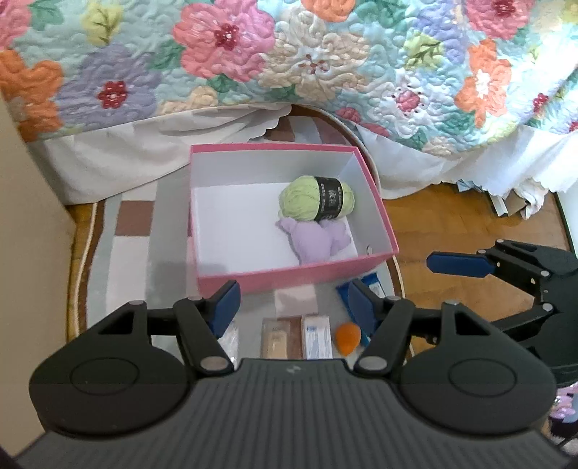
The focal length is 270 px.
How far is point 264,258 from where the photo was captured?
1.410 feet

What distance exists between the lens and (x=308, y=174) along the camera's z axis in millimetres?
496

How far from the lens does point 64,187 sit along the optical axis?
32.9 centimetres

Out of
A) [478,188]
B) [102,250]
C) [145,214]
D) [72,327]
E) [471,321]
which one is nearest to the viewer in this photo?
[471,321]

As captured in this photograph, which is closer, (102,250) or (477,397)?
(477,397)

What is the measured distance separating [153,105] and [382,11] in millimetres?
353

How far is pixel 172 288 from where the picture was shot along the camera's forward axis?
366 mm

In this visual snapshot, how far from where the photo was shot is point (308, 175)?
0.499 m

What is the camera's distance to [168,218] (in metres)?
0.417

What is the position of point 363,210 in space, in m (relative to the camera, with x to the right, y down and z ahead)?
(0.125, -0.022, 0.458)

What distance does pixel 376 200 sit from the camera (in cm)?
42.0

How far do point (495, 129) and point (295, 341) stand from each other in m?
0.519

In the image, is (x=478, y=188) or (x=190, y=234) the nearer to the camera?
(x=190, y=234)

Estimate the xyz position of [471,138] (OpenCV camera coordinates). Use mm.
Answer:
(324, -153, 390)

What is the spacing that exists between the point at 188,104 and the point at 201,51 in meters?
0.092

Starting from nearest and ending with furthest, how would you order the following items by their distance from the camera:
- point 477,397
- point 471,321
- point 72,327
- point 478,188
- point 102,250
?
point 477,397, point 471,321, point 72,327, point 102,250, point 478,188

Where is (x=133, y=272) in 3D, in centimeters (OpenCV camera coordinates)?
(-24.3, 7.6, 35.8)

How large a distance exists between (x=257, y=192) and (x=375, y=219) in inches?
8.39

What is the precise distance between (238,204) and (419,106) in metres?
0.349

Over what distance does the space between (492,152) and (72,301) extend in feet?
3.071

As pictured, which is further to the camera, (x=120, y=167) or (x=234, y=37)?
(x=120, y=167)

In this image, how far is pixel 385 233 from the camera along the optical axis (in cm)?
40.0

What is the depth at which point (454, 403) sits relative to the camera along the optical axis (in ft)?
0.135
